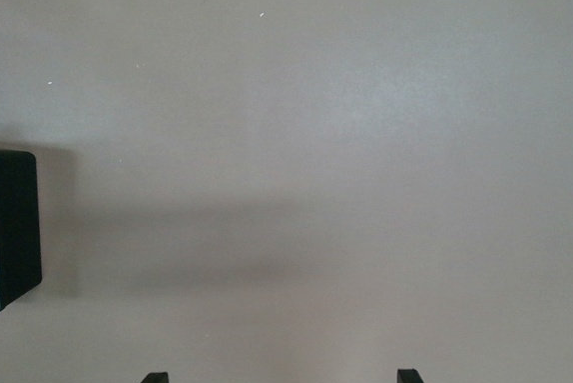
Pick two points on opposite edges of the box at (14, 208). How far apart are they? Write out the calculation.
Actual size ≈ 22.4 cm
Edges: (14, 151), (14, 300)
Size in pixels = 300 - 151 = 149 px
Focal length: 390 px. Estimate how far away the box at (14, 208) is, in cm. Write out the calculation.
Distance from the camera = focal length · actual size / size in pixels = 390 · 22.4 / 149 = 58.6 cm
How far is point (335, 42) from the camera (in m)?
0.56
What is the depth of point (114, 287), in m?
0.66
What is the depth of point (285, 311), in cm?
66.3
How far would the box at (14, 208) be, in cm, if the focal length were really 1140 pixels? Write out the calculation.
Distance from the camera = focal length · actual size / size in pixels = 1140 · 22.4 / 149 = 171.4 cm
